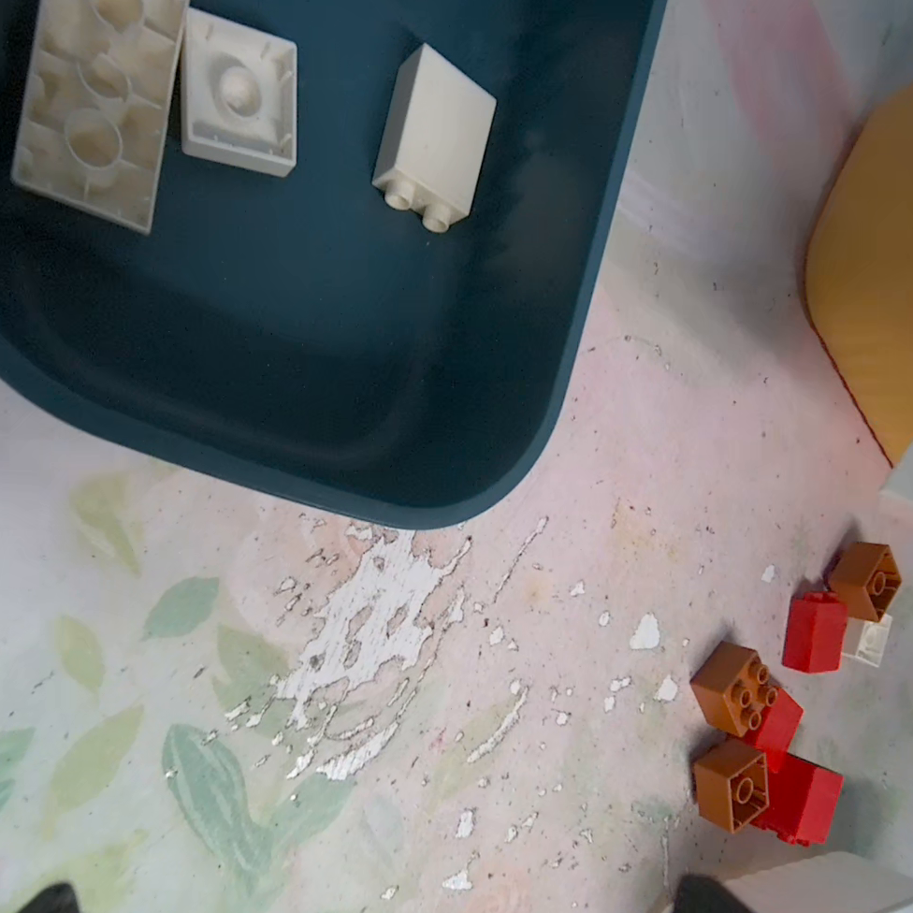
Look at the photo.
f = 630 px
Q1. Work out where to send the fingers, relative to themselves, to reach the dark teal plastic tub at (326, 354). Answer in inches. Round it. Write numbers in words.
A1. Left: one inch, up: two inches, forward: six inches

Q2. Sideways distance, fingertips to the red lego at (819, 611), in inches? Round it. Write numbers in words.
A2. Right: ten inches

